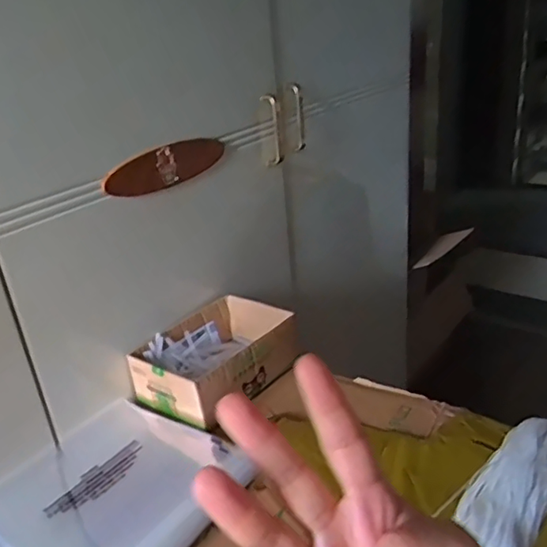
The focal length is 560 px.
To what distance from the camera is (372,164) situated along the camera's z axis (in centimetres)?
134.8

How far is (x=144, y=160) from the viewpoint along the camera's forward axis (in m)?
0.64

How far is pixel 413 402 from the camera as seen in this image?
25.92 inches

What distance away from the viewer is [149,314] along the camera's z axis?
84.6cm

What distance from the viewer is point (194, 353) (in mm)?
718

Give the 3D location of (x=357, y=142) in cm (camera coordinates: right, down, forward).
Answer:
(20.5, -31.8, 136.5)

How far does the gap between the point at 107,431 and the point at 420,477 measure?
373mm

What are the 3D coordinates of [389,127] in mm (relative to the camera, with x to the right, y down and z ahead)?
(265, -334, 1285)

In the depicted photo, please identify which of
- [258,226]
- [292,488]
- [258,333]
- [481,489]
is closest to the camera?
[292,488]

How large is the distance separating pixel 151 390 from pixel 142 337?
0.576 ft

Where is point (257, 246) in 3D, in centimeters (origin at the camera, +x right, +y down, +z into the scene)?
(-2.6, -4.4, 91.2)

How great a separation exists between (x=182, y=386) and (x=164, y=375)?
30 millimetres

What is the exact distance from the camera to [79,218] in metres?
0.76

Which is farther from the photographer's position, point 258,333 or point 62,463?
point 258,333

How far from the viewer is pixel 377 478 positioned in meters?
0.22

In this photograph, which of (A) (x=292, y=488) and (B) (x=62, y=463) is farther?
(B) (x=62, y=463)

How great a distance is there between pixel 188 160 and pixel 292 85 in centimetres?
24.2

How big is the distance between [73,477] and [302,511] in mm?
521

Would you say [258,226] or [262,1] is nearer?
[262,1]

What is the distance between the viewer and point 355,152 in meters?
1.38

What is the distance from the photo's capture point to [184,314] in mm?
876

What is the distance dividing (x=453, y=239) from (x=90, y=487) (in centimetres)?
123.9

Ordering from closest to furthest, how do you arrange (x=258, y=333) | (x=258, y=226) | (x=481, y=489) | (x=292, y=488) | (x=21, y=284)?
(x=292, y=488) → (x=481, y=489) → (x=21, y=284) → (x=258, y=333) → (x=258, y=226)
